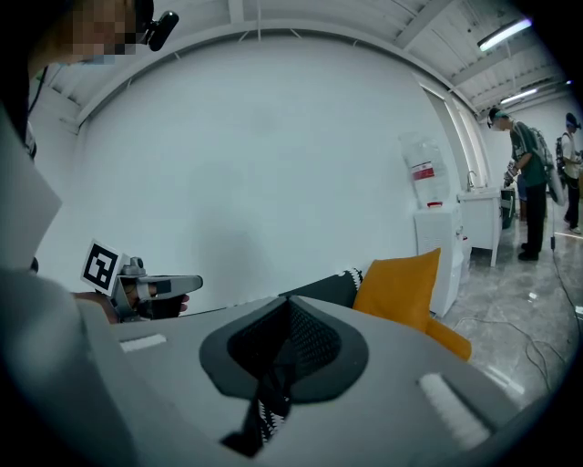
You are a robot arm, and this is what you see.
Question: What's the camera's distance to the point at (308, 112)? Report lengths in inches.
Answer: Approximately 29.8 in.

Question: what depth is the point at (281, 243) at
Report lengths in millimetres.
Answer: Approximately 755 mm.

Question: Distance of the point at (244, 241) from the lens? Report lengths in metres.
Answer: Approximately 0.722 m.

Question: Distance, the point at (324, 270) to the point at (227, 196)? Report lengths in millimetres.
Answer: Approximately 703 mm.

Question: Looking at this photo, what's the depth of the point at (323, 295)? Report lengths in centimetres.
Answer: Approximately 74.5 cm.

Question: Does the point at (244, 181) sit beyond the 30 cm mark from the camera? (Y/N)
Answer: Y.

